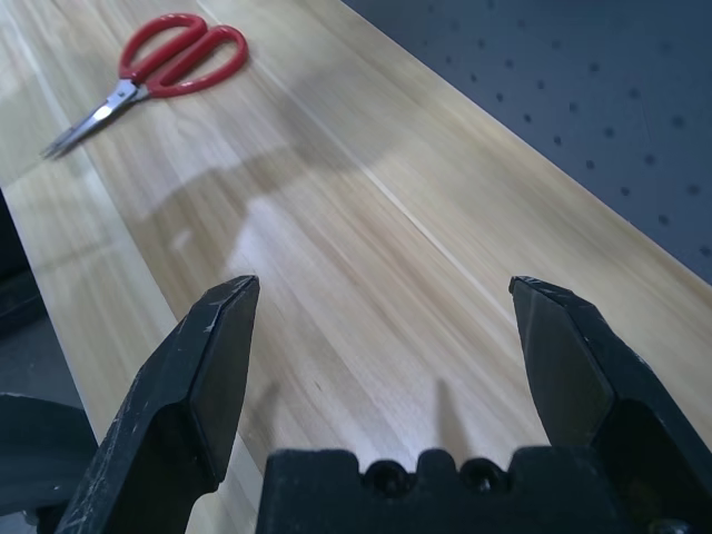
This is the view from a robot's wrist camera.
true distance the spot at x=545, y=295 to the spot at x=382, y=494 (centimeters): 7.1
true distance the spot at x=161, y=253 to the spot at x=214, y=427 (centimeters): 17.5
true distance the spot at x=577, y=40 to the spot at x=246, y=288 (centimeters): 21.0
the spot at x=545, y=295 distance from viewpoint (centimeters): 10.8
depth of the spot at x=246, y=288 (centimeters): 11.7
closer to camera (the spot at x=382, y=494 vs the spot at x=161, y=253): spot at x=382, y=494
